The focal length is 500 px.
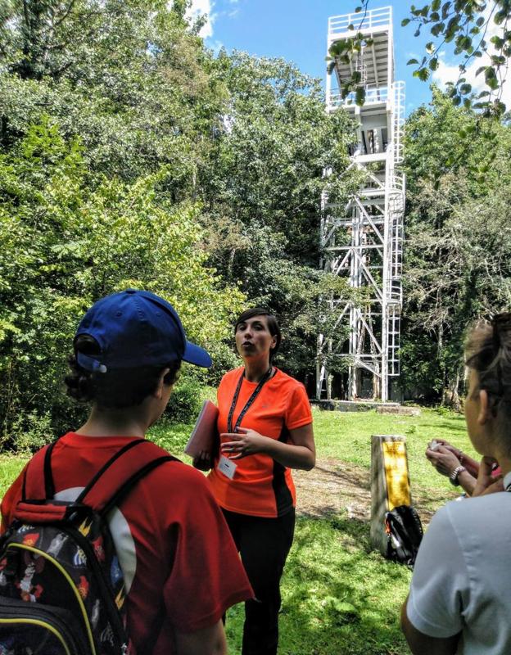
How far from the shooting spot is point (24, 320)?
371 inches

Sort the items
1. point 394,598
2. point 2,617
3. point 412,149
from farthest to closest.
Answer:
1. point 412,149
2. point 394,598
3. point 2,617

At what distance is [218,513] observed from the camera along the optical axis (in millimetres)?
1230

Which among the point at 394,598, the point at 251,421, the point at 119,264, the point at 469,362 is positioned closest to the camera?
the point at 469,362

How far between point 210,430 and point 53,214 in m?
8.37

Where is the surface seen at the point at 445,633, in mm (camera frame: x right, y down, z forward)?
(462, 742, 1212)

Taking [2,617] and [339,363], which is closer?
[2,617]

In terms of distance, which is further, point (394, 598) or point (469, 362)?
point (394, 598)

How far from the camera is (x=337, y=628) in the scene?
374 cm

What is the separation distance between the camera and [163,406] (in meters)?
1.44

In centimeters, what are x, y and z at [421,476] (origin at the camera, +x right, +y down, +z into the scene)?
(295, 264, 888)

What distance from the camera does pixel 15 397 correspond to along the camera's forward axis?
9.83 metres

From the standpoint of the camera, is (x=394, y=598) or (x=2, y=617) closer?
(x=2, y=617)

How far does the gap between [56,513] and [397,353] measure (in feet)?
81.8

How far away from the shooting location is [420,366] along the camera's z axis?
83.3 ft

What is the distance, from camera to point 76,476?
49.1 inches

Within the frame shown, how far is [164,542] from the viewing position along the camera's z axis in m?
1.16

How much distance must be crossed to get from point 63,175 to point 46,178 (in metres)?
2.61

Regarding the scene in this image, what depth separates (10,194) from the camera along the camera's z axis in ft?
37.2

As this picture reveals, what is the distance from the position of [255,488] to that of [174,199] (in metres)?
21.3

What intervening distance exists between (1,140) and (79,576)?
1693 centimetres

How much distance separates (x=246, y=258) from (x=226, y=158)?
15.7 ft

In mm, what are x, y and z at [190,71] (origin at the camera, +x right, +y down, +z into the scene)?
(-3216, -12642, 24672)
